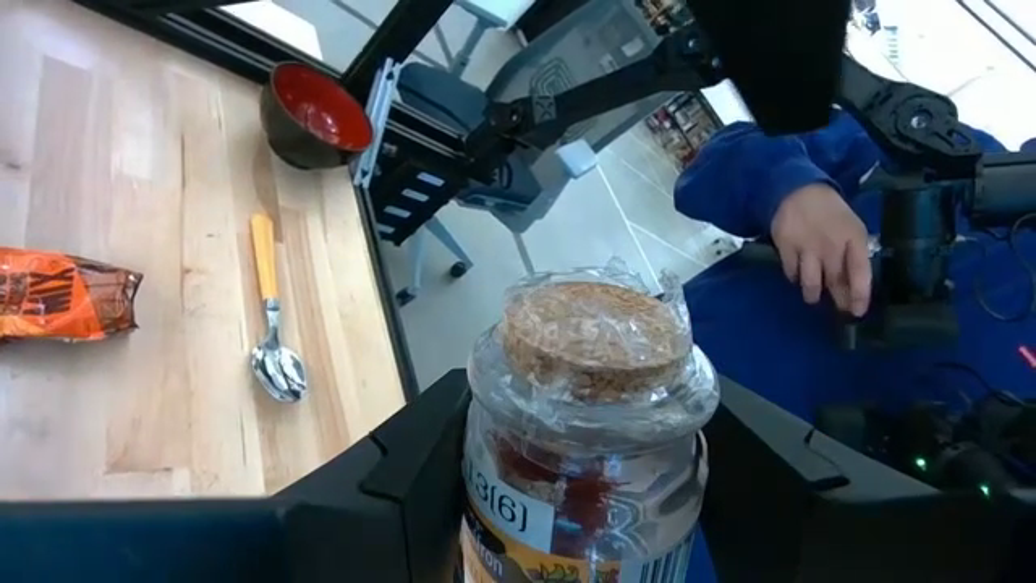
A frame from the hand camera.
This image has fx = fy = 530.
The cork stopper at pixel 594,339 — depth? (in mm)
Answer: 75 mm
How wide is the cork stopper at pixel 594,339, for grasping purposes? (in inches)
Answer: 1.1 in
